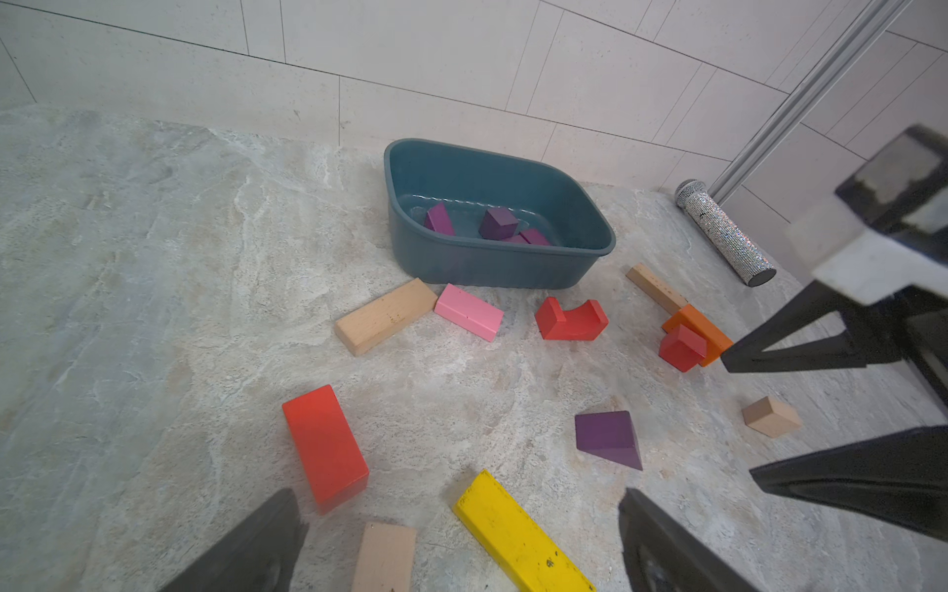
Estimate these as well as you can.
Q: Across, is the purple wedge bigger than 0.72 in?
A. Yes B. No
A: A
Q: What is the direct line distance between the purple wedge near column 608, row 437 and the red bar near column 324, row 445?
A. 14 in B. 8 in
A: B
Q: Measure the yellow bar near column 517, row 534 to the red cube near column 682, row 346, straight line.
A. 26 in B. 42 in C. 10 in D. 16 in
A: C
